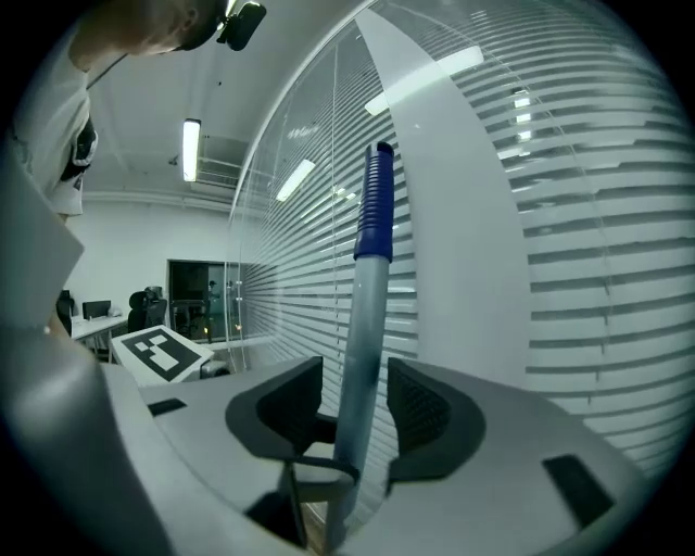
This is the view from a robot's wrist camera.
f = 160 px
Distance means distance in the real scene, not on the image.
What's the distance between pixel (286, 301) and pixel (462, 308)?
Just about 18.4in.
Along the viewing direction, how far away is pixel (407, 332)?
8.0in, roughly.
Of pixel (272, 292) and pixel (227, 142), which is a longer way from the camera?
Pixel (227, 142) is further.
Which one's further back, pixel (462, 308) or pixel (286, 301)?
The farther one is pixel (286, 301).
Does pixel (494, 247) fall at a range of less than 10in from the camera? True or false?
True
Give me the range from the camera to pixel (469, 203).
It's roughly 5.8in from the lens.
